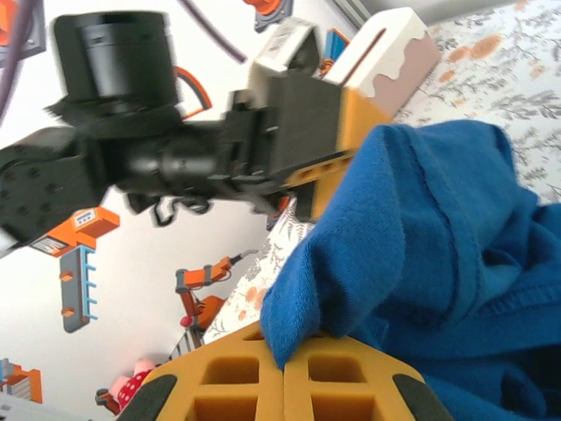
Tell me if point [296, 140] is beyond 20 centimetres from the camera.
No
